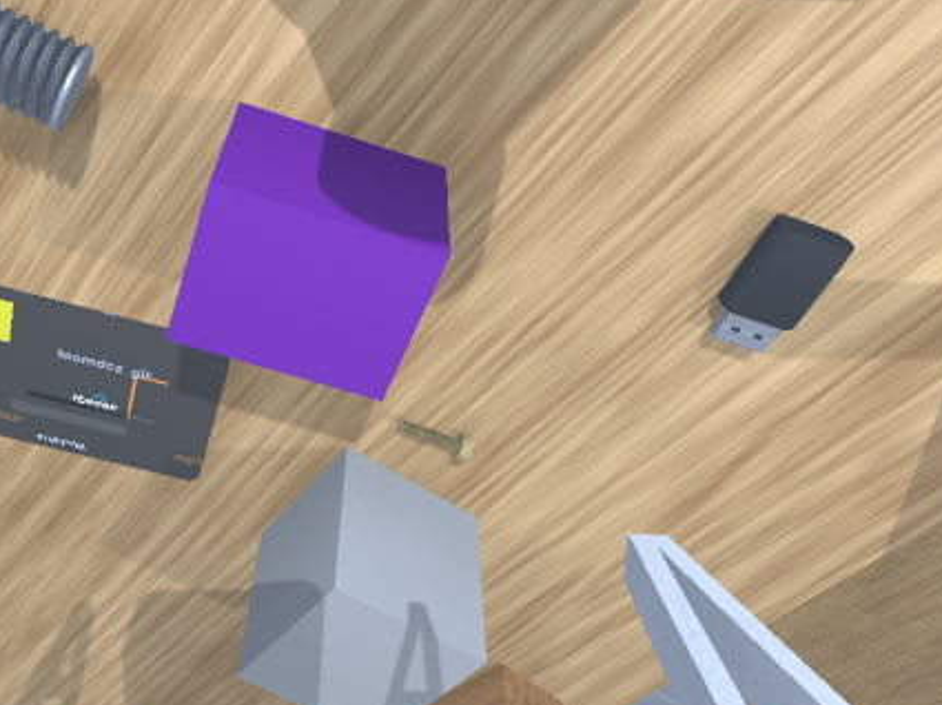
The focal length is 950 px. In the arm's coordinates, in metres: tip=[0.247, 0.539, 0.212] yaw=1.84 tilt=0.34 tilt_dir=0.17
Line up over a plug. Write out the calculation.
Plug: at (779, 282)
Spot straight below the gripper: (344, 43)
Offset right in the image ~ 0.102 m
Offset up in the image ~ -0.052 m
Image right, in the arm's axes = (cos(yaw), sin(yaw)) = (cos(1.84), sin(1.84)) = (-0.266, 0.964)
Image up, in the arm's axes = (-sin(yaw), cos(yaw)) = (-0.964, -0.266)
Move = offset right * image right + offset up * image up = 0.102 * (-0.266, 0.964) + (-0.052) * (-0.964, -0.266) = (0.023, 0.112) m
Goal = tip + move = (0.247, 0.539) + (0.023, 0.112) = (0.270, 0.651) m
Length of the move = sqrt(0.023**2 + 0.112**2) = 0.114 m
Lined up to begin with (within 0.02 m)? 0.114 >= 0.02, so no
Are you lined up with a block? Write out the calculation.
Block: at (313, 253)
Spot straight below the gripper: (344, 43)
Offset right in the image ~ -0.003 m
Offset up in the image ~ -0.030 m
Image right, in the arm's axes = (cos(yaw), sin(yaw)) = (cos(1.84), sin(1.84)) = (-0.266, 0.964)
Image up, in the arm's axes = (-sin(yaw), cos(yaw)) = (-0.964, -0.266)
Move = offset right * image right + offset up * image up = -0.003 * (-0.266, 0.964) + (-0.030) * (-0.964, -0.266) = (0.030, 0.005) m
Goal = tip + move = (0.247, 0.539) + (0.030, 0.005) = (0.277, 0.544) m
Length of the move = sqrt(0.030**2 + 0.005**2) = 0.030 m
Lined up (within 0.02 m)? 0.030 >= 0.02, so no
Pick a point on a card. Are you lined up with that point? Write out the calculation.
Card: at (56, 375)
Spot straight below the gripper: (344, 43)
Offset right in the image ~ -0.078 m
Offset up in the image ~ -0.099 m
Image right, in the arm's axes = (cos(yaw), sin(yaw)) = (cos(1.84), sin(1.84)) = (-0.266, 0.964)
Image up, in the arm's axes = (-sin(yaw), cos(yaw)) = (-0.964, -0.266)
Move = offset right * image right + offset up * image up = -0.078 * (-0.266, 0.964) + (-0.099) * (-0.964, -0.266) = (0.116, -0.049) m
Goal = tip + move = (0.247, 0.539) + (0.116, -0.049) = (0.363, 0.490) m
Length of the move = sqrt(0.116**2 + (-0.049)**2) = 0.126 m
Lined up (within 0.02 m)? 0.126 >= 0.02, so no
